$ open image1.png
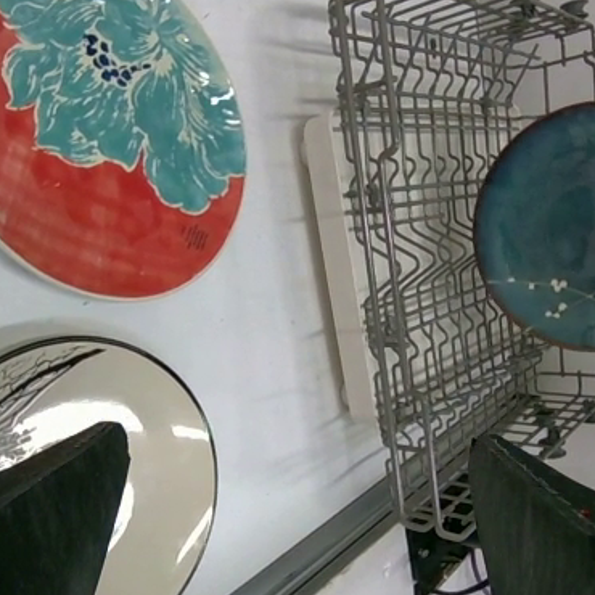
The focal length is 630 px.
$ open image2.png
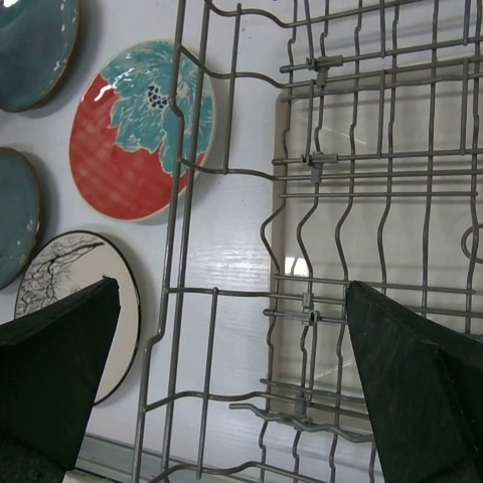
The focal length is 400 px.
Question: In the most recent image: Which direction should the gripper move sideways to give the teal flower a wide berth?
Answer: right

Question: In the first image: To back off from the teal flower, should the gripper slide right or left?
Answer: right

